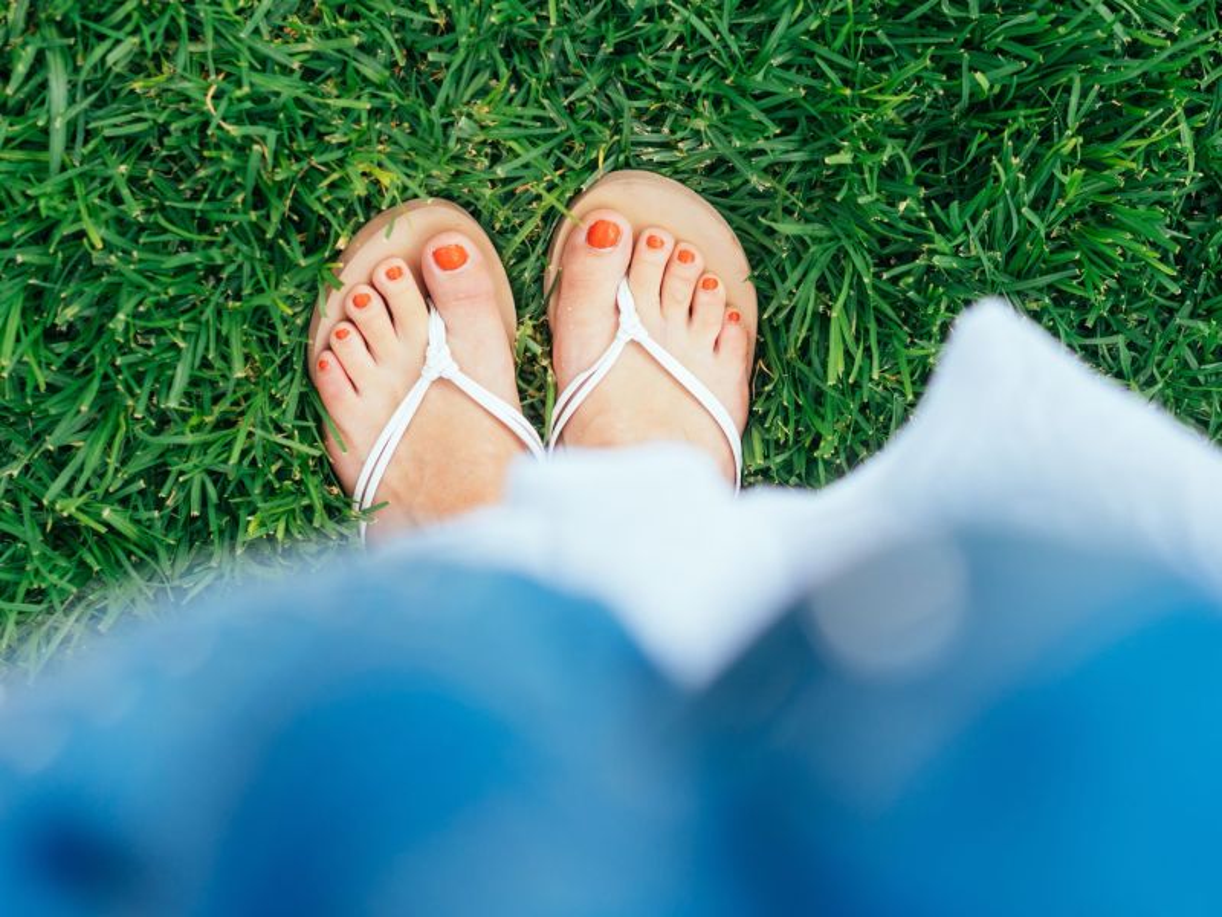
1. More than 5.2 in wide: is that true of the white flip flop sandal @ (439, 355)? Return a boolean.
False
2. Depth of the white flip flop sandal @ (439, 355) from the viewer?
The white flip flop sandal @ (439, 355) has a depth from the camera of 78.1 cm.
